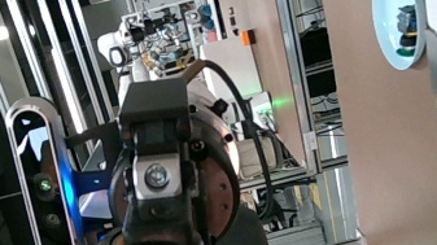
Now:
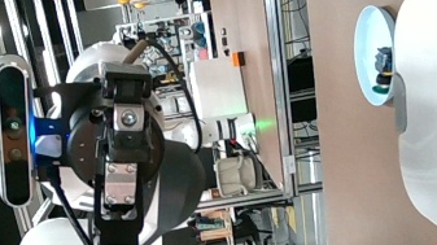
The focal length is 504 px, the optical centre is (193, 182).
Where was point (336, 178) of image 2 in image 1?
[362, 151]
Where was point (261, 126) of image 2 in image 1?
[278, 104]
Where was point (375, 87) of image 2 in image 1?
[399, 50]
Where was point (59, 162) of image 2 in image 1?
moved
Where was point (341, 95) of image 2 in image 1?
[361, 63]
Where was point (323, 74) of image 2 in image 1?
[340, 44]
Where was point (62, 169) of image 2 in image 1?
moved
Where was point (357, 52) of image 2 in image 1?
[376, 15]
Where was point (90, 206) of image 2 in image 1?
moved
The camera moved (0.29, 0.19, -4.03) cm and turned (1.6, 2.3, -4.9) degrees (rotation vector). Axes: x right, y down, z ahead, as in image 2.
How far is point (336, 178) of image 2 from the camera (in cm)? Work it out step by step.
Same point in image 1: (362, 151)
Lens distortion: small
Without the rotation = (362, 151) rotated by (-1.6, -2.3, 4.9) degrees = (341, 179)
Disparity in x = 341 - 336 = 5 px, too small to triangulate
Depth by eye: about 138.8 cm
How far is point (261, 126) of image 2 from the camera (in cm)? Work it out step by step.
Same point in image 1: (278, 104)
Lens distortion: small
Without the rotation = (278, 104) rotated by (-1.6, -2.3, 4.9) degrees = (263, 125)
Disparity in x = 263 - 261 = 2 px, too small to triangulate
Depth by eye: about 265.4 cm
